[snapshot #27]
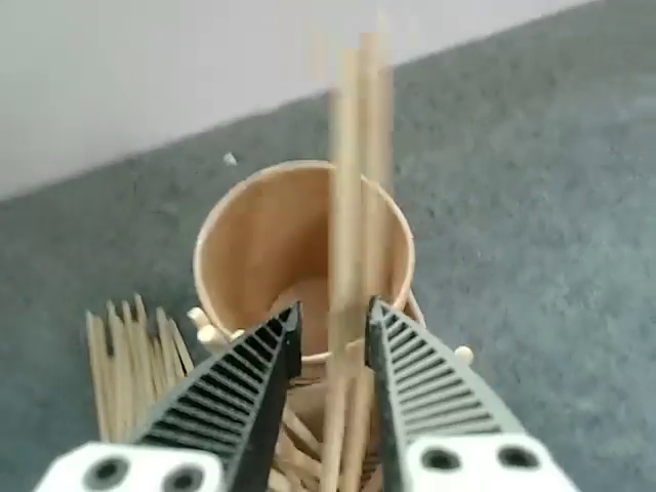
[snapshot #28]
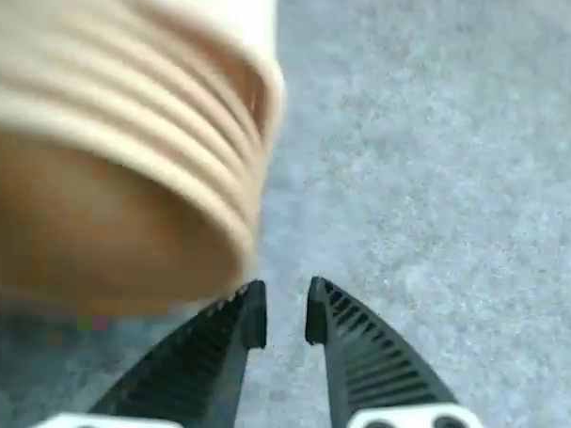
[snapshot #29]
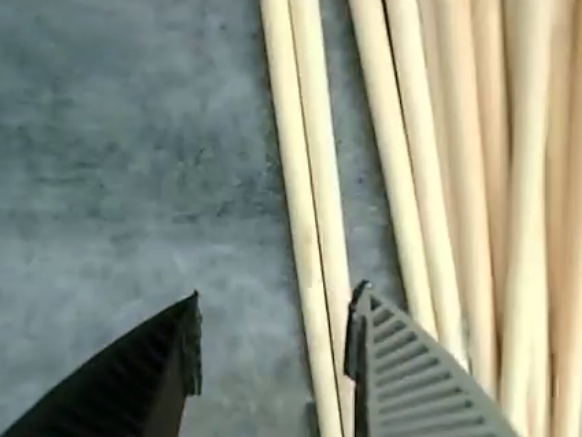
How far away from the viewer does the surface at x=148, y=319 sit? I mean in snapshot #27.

364 mm

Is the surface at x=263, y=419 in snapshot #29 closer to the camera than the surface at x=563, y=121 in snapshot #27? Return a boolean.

true

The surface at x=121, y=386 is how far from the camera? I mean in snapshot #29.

102 mm

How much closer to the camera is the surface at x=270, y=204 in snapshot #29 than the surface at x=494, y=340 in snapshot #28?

62 mm

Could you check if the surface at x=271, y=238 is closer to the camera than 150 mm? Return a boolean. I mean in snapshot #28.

false

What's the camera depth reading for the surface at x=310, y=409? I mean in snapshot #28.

170 mm

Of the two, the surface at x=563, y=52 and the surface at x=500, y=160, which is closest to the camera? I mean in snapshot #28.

the surface at x=500, y=160

